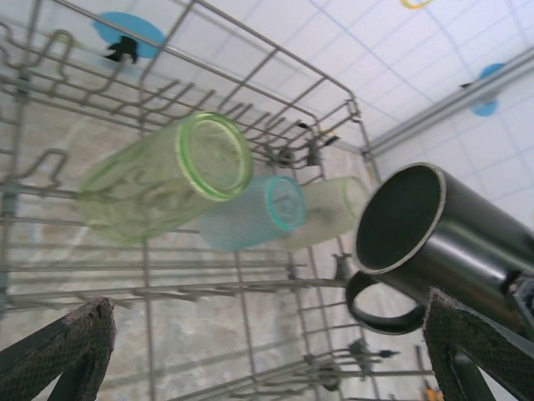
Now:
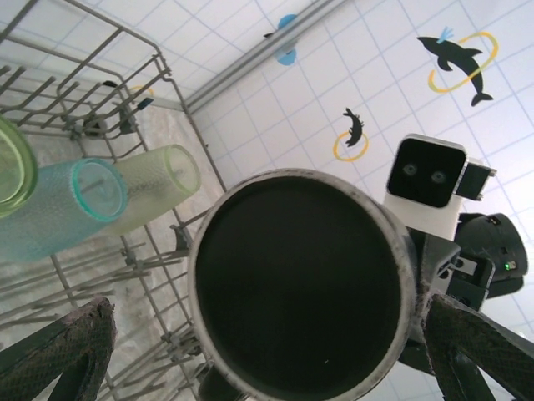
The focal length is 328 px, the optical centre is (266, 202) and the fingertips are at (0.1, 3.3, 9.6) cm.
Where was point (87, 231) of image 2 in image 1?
[268, 235]
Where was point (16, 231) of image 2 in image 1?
[219, 223]
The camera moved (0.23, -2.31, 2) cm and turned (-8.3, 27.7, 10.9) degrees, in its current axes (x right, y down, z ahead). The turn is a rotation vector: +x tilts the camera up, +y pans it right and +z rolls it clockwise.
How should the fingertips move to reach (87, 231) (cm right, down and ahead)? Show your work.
Match in image 1: (268, 235)
Lens distortion: small
Without the rotation = (268, 235) rotated by (8.3, -27.7, -10.9) degrees = (100, 203)
Parallax in y = 203 − 231 = -28 px
Pixels from centre = 203 − 202 = 1 px
Depth = (focal length × move down − pixels from centre × move ahead) / parallax = (328 × (-2.31) − 1 × 2) / (-28) = (-757.68 − 2) / (-28) = -759.68 / (-28) = 27.1 cm
Right of the camera ≈ -14.9 cm
Down from the camera ≈ 2.5 cm
From the fingertips = (right, down, depth) − fingertips = (-14.9, 2.5, 27.1) − (0.1, 3.3, 9.6) = (-15.0, -0.8, 17.5) cm
Between the fingers? no
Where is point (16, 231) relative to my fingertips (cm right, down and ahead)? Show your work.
Match in image 1: (219, 223)
Lens distortion: small
Without the rotation = (219, 223) rotated by (8.3, -27.7, -10.9) degrees = (31, 202)
Parallax in y = 202 − 231 = -29 px
Pixels from centre = 202 − 202 = 0 px
Depth = (focal length × move down − pixels from centre × move ahead) / parallax = (328 × (-2.31) − 0 × 2) / (-29) = (-757.68 − 0) / (-29) = -757.68 / (-29) = 26.1 cm
Right of the camera ≈ -20.2 cm
Down from the camera ≈ 2.4 cm
From the fingertips = (right, down, depth) − fingertips = (-20.2, 2.4, 26.1) − (0.1, 3.3, 9.6) = (-20.3, -0.9, 16.5) cm
Between the fingers? no
